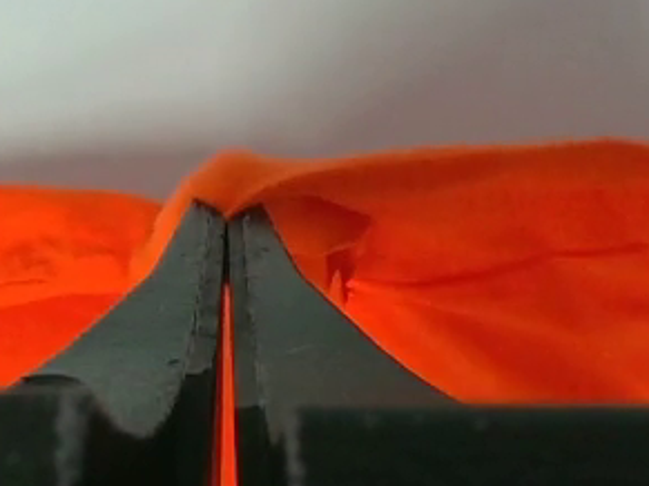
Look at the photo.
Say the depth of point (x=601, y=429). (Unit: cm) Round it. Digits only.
4
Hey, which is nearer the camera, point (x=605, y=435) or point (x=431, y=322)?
point (x=605, y=435)
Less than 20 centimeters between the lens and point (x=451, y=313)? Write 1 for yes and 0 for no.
0
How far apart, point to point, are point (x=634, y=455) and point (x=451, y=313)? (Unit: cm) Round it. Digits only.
20
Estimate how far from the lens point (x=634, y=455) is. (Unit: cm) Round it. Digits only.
4
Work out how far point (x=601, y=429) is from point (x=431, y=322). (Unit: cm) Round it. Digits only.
20
